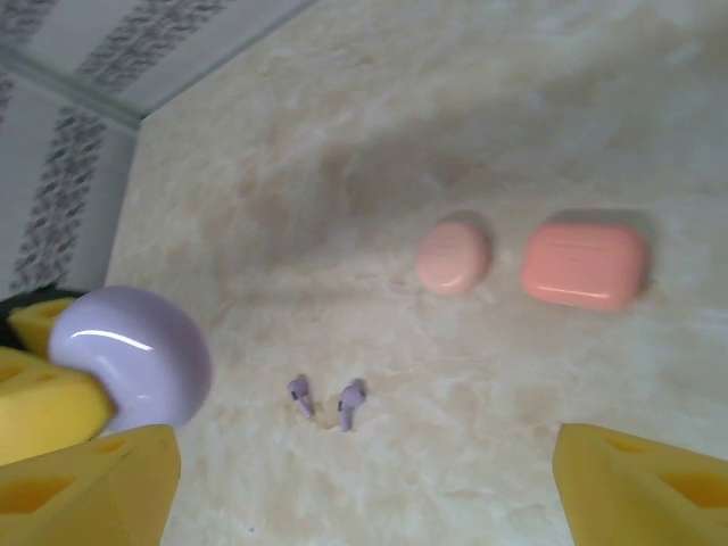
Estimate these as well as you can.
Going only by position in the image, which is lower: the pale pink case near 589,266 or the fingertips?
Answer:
The fingertips
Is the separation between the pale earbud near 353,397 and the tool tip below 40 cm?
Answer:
Yes
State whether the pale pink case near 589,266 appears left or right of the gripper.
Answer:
Right
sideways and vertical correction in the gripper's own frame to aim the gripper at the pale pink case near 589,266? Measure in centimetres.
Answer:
Right by 11.4 cm; down by 2.0 cm
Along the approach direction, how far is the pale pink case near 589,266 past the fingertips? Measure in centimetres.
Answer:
13.5 cm
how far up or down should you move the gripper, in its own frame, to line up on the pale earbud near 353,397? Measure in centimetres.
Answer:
Down by 14.1 cm
